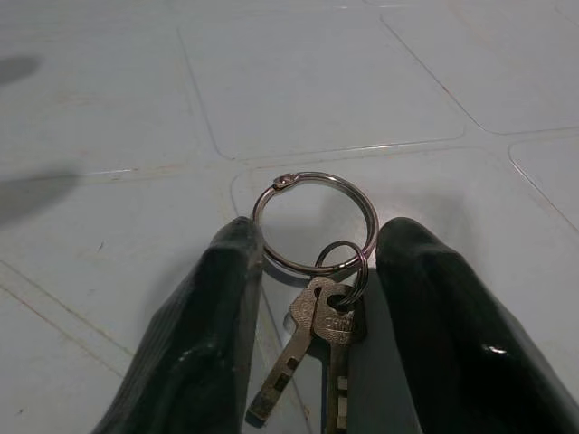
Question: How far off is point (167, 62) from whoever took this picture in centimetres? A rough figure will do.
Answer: 17 centimeters or so.

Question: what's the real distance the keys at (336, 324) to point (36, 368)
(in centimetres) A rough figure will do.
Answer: Just about 8 centimeters.

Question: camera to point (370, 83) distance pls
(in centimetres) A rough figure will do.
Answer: Somewhere near 17 centimeters.

